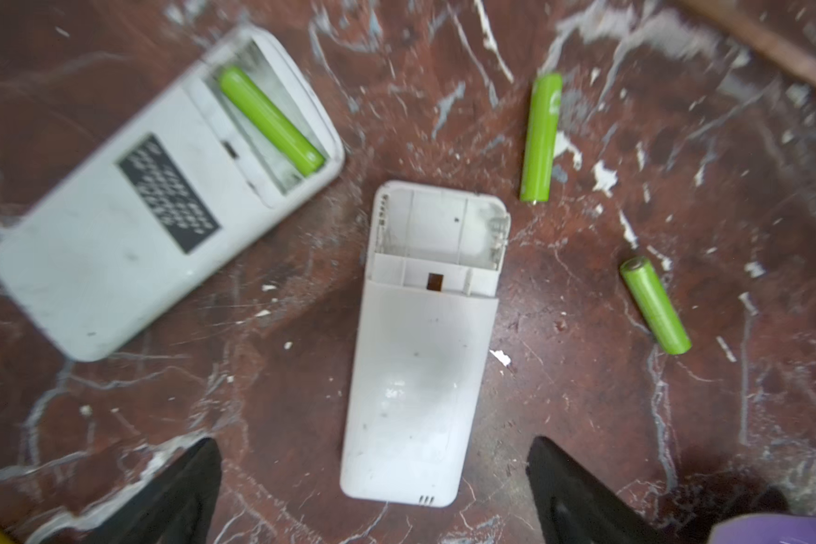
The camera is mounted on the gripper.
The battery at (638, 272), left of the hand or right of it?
right
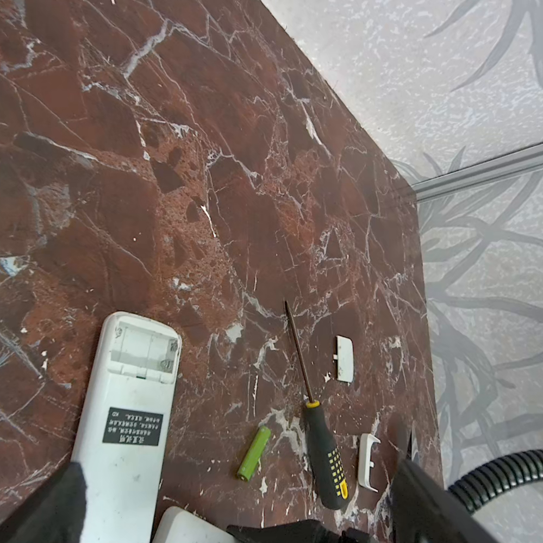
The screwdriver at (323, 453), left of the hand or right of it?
right
